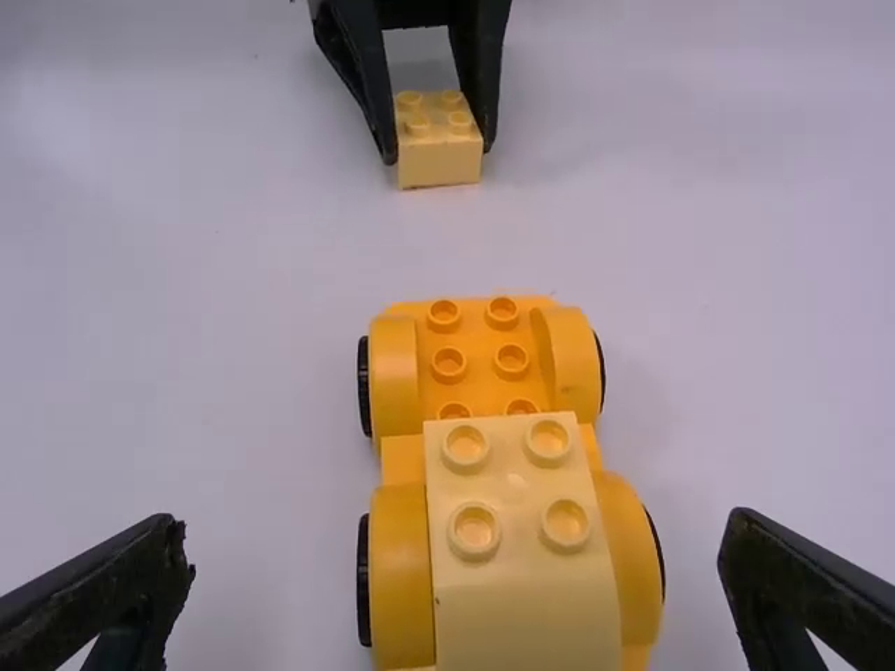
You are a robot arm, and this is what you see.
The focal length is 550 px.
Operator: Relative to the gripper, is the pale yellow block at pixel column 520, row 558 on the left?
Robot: no
